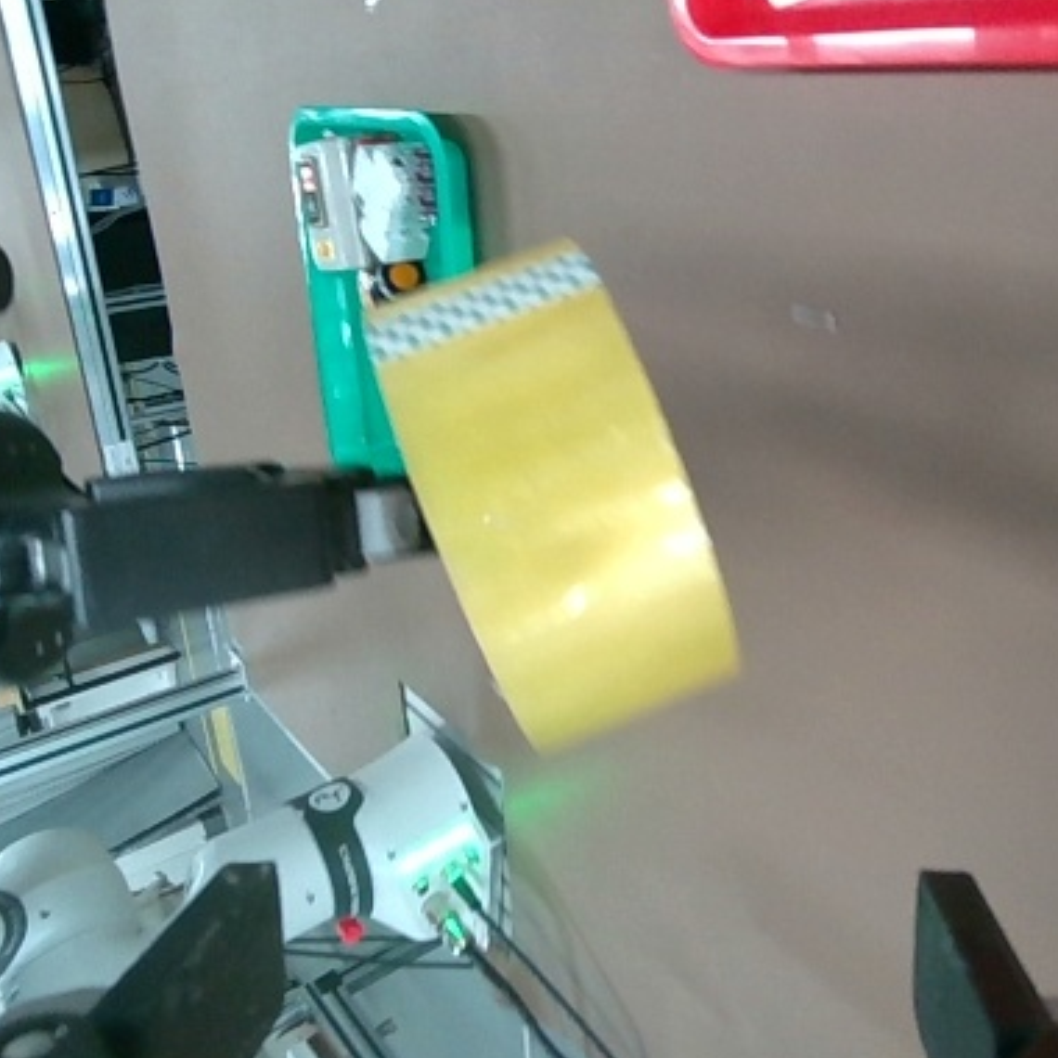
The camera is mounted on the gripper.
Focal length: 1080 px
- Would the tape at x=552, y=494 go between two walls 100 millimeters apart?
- yep
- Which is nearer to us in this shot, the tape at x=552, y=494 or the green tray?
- the tape
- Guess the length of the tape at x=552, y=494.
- around 94 millimeters
